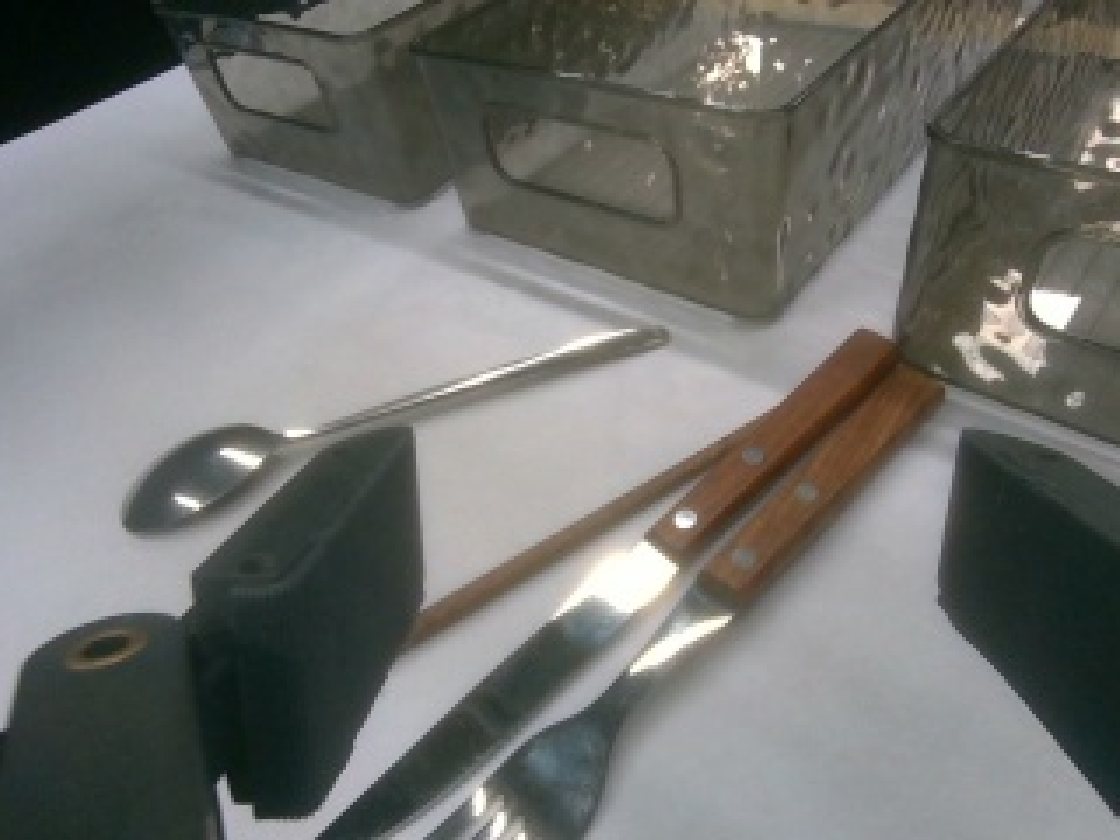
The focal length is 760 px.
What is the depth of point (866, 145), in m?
0.27
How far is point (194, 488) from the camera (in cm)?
23.9
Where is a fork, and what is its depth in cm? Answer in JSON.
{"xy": [533, 803], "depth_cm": 16.1}
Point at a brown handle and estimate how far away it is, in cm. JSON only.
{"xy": [810, 498], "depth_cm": 19.7}
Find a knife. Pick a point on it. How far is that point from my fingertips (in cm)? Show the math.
Where the fingertips would meet: pixel (671, 464), depth ≈ 11.2 cm
Knife: pixel (512, 691), depth ≈ 18.1 cm
Ahead = object depth - fingertip depth = 18.1 - 11.2 = 6.9 cm
Right of the fingertips ≈ -3.2 cm
Down from the fingertips ≈ 5.8 cm
Straight-line distance = sqrt(ahead^2 + right^2 + down^2) = sqrt(6.9^2 + (-3.2)^2 + 5.8^2) = 9.6 cm
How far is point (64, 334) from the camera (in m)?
0.31
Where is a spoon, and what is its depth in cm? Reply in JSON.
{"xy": [211, 463], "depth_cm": 24.5}
